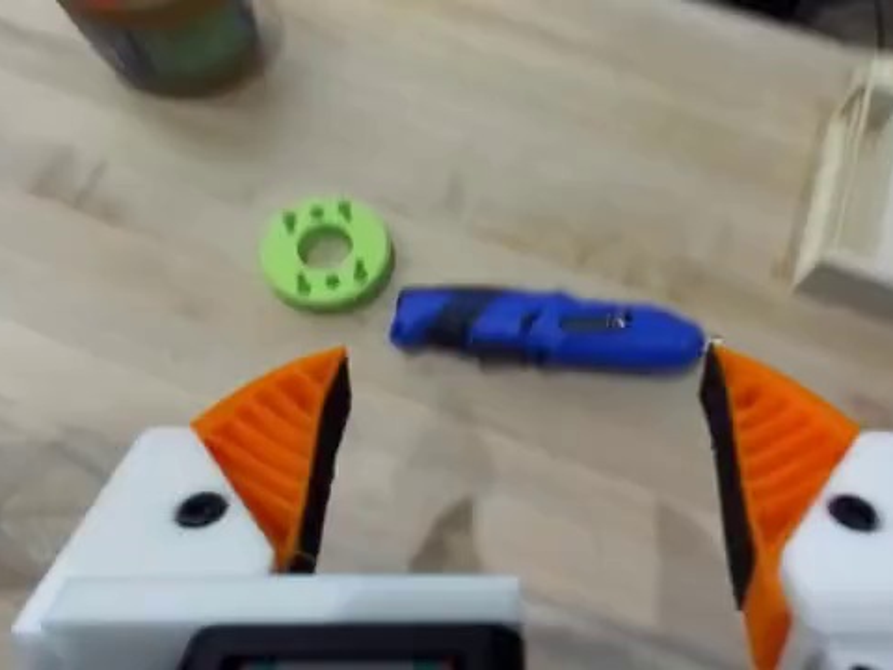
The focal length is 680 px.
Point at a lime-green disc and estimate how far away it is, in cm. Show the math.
Pixel: (326, 289)
Opposite edges: (261, 254), (391, 254)
Span in pixels = 391 - 261 = 130 px
True span: about 8.9 cm
Distance from the camera = focal length * true span / span in pixels = 680 * 8.9 / 130 = 46.6 cm
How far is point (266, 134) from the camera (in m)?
0.534
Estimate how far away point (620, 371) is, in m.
0.469
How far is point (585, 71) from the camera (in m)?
0.585
